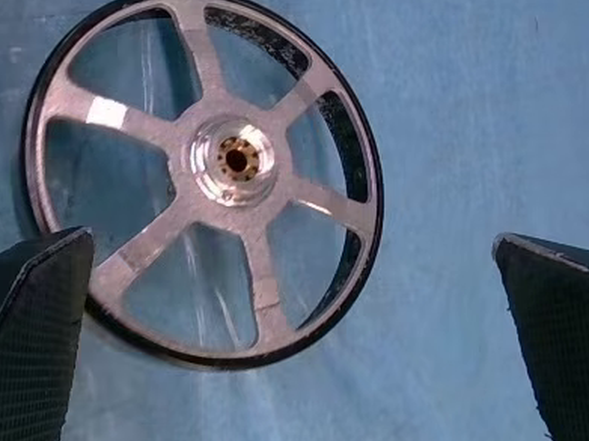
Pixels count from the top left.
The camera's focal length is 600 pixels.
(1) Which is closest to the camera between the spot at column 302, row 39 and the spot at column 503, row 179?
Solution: The spot at column 302, row 39
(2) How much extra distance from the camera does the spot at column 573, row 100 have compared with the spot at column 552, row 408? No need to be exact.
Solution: 0.17 metres
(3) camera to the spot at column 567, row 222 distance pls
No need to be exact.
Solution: 0.26 metres
